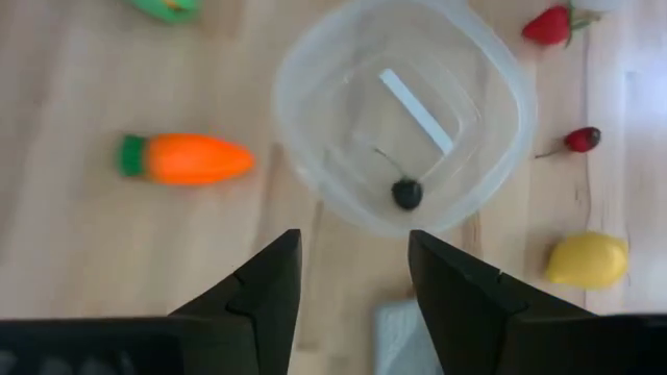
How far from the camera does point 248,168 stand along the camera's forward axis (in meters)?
0.250

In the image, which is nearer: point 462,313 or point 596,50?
point 462,313

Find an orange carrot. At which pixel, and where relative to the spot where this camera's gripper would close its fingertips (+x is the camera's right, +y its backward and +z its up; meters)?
[188, 157], offset (-0.109, -0.123, 0.038)

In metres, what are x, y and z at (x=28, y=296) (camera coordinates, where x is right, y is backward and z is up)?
(-0.219, -0.243, -0.080)

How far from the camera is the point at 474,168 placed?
285 millimetres

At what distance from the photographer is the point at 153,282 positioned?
0.826 feet

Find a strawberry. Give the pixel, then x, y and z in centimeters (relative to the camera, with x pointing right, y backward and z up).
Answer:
(550,25), at (18.8, -28.8, 13.7)

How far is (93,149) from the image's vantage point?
0.854 feet

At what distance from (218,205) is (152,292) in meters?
0.079

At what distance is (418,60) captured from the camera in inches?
11.46

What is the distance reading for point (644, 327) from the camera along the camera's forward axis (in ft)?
0.125

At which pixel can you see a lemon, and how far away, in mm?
(587, 259), 259 mm

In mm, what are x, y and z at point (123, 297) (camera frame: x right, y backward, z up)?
(-154, -249, -82)

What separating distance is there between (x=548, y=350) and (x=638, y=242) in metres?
0.336

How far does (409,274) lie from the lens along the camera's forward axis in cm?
27.0

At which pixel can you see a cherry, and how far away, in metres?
[582, 140], 0.284 metres

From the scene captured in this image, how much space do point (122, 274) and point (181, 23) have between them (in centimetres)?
20.5

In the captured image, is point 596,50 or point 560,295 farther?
point 596,50

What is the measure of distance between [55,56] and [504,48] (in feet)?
1.236

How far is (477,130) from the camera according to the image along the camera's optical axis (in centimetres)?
28.9
